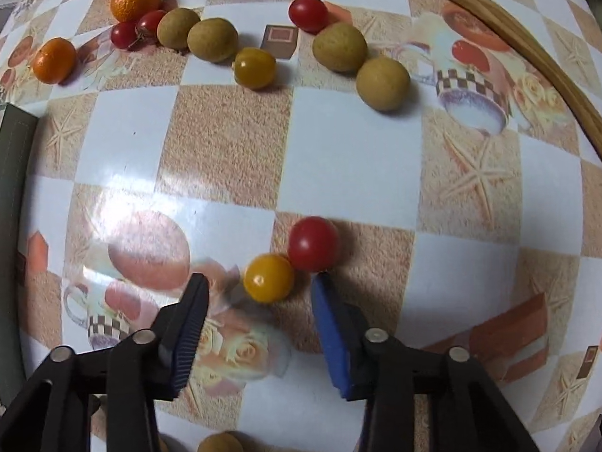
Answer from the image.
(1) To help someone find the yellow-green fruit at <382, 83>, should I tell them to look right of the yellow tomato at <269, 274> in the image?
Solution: Yes.
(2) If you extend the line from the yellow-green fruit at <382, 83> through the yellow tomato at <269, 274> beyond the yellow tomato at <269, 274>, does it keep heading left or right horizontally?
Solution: Left.
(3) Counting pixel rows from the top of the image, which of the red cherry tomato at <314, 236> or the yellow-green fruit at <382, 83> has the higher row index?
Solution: The red cherry tomato.
